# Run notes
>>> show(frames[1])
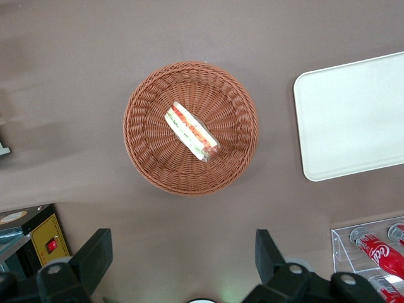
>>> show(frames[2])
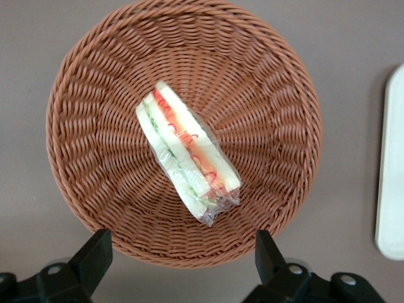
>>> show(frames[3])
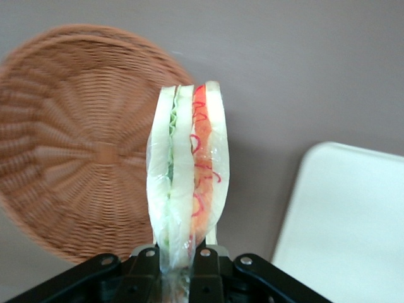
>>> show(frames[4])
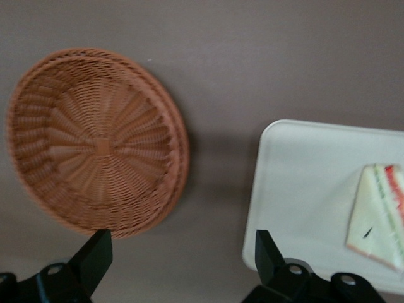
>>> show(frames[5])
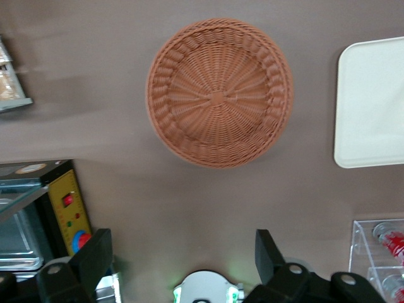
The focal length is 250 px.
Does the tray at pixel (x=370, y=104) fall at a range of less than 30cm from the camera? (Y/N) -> N
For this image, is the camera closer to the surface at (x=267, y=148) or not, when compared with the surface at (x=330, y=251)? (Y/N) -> Y
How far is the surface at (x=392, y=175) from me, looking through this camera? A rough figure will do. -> Roughly 57cm
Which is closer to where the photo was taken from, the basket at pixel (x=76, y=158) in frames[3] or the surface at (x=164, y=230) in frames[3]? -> The surface at (x=164, y=230) in frames[3]
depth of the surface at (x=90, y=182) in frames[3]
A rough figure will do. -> Roughly 34cm
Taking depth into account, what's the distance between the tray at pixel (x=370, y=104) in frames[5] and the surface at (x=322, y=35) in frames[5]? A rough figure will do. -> Roughly 18cm
